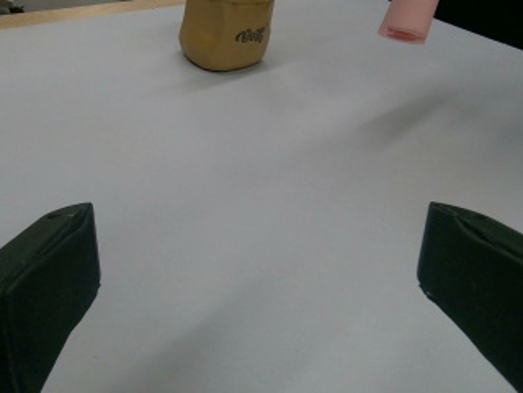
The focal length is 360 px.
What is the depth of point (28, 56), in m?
0.31
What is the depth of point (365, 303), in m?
0.17
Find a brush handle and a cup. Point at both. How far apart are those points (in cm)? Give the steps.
Brush handle: pixel (406, 22), depth ≈ 24.5 cm
Cup: pixel (227, 33), depth ≈ 30.1 cm
Difference in the image plane ≈ 12.4 cm
Depth difference = 30.1 - 24.5 = 5.6 cm
Straight-line distance = √(difference in the image plane² + depth difference²) = √(12.4² + 5.6²) = 13.6 cm
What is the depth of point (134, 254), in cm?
17.6
